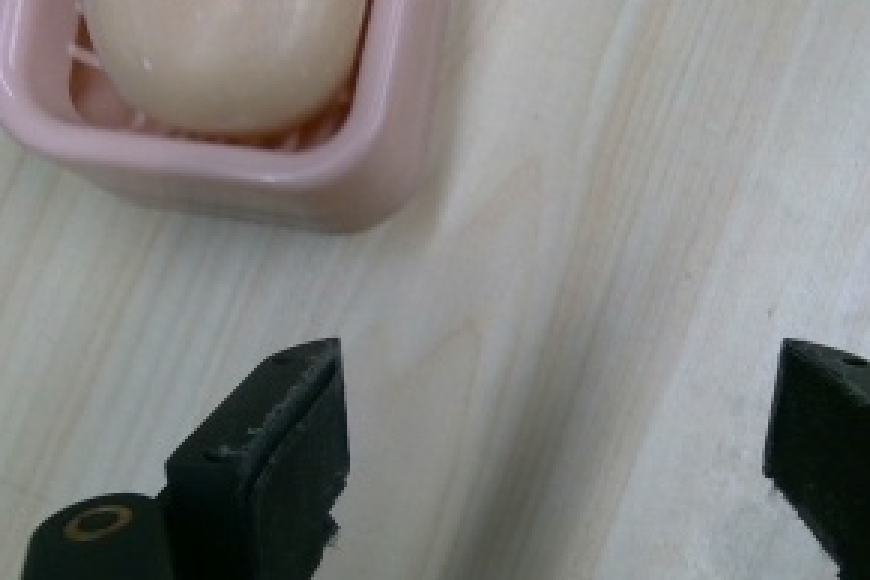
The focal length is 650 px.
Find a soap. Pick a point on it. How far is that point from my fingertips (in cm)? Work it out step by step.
Where the fingertips would meet: at (557, 384), depth ≈ 11.4 cm
Soap: at (228, 40), depth ≈ 11.8 cm
Forward = object depth - fingertip depth = 11.8 - 11.4 = 0.4 cm
Right of the fingertips ≈ -6.0 cm
Down from the fingertips ≈ -6.3 cm
Distance = √(forward² + right² + down²) = √(0.4² + (-6.0)² + (-6.3)²) = 8.7 cm
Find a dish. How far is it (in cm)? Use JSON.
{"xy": [318, 186], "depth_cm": 12.7}
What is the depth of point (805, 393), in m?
0.090
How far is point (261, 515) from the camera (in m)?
0.068
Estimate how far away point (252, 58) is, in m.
0.120
